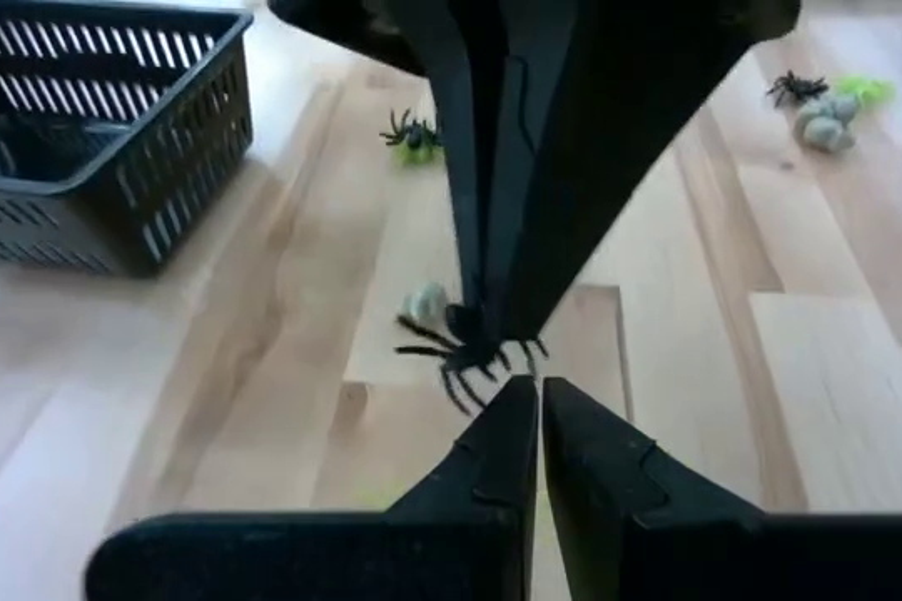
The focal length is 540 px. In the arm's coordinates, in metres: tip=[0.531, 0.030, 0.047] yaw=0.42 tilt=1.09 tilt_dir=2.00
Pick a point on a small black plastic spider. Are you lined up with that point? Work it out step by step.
Small black plastic spider: pixel (792, 85)
Going straight down, the gripper lands at: (531, 493)
Gap right in the image ~ 0.138 m
Gap up in the image ~ 0.200 m
Image right, in the arm's axes = (cos(yaw), sin(yaw)) = (cos(0.42), sin(0.42)) = (0.913, 0.408)
Image up, in the arm's axes = (-sin(yaw), cos(yaw)) = (-0.408, 0.913)
Move = gap right * image right + gap up * image up = 0.138 * (0.913, 0.408) + 0.200 * (-0.408, 0.913) = (0.044, 0.239) m
Target = tip + move = (0.531, 0.030) + (0.044, 0.239) = (0.575, 0.269) m
Distance to move = sqrt(0.044**2 + 0.239**2) = 0.243 m
Lined up (within 0.02 m)? 0.243 >= 0.02, so no
